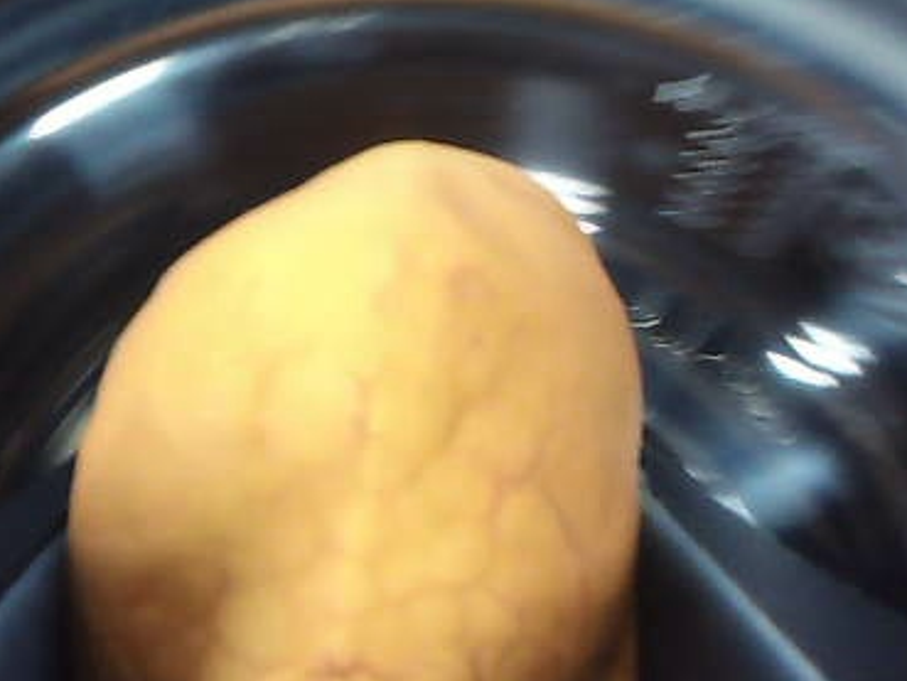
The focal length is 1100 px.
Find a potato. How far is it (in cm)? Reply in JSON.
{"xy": [365, 497], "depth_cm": 8.8}
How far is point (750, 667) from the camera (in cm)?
8.5
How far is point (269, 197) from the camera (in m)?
0.194
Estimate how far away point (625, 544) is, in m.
0.104
